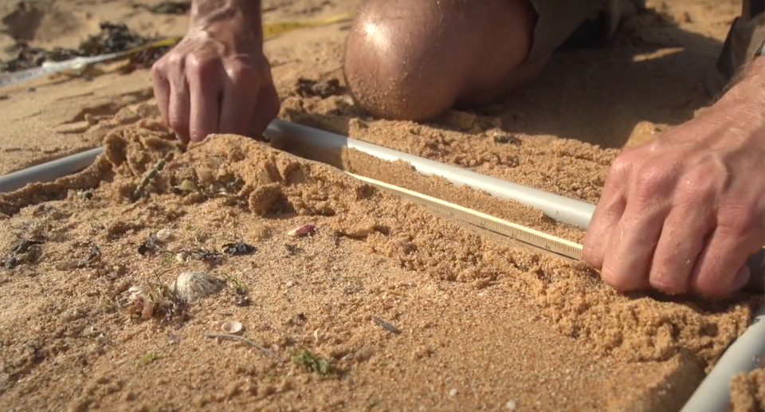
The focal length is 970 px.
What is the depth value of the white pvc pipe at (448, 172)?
around 0.656 m
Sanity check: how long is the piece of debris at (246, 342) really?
around 0.043 m
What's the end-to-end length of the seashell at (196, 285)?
around 0.031 m
